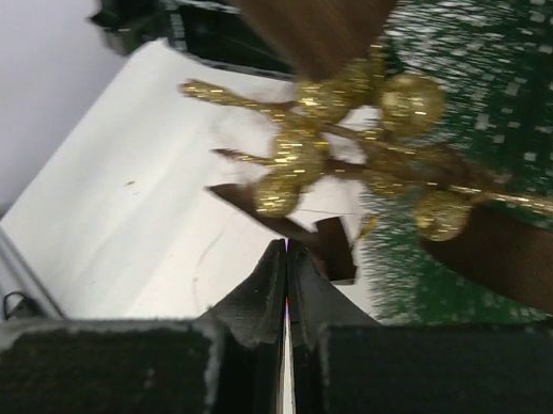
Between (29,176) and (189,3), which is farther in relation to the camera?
(29,176)

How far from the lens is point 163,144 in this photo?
55.4cm

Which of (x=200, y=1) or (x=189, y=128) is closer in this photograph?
(x=200, y=1)

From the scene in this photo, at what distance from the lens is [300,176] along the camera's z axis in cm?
11.3

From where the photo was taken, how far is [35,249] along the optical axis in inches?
23.03

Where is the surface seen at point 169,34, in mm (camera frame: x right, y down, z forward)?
(-41, -66, 161)

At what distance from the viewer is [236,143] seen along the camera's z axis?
50.2 cm

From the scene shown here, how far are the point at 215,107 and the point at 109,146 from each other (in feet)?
0.574

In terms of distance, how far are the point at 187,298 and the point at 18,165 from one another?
42.0 centimetres

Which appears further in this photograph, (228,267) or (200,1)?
(228,267)

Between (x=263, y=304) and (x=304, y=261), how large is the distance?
0.108 feet

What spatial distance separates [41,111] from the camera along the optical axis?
0.655m

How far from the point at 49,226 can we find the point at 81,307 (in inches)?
5.92

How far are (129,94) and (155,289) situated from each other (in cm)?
31.4

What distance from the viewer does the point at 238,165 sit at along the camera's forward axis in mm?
487

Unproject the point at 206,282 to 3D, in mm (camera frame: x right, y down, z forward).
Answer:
(-73, 78, 445)

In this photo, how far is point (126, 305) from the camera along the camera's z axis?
0.479m

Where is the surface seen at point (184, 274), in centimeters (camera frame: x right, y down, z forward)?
(-10.0, 7.3, 46.1)

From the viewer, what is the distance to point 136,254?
0.502m

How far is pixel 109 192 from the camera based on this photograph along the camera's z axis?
22.22 inches

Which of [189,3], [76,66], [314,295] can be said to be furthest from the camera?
[76,66]

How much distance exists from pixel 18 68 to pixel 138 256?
13.56 inches

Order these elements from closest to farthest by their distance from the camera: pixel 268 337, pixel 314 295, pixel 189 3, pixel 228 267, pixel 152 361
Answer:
pixel 152 361 → pixel 268 337 → pixel 314 295 → pixel 189 3 → pixel 228 267
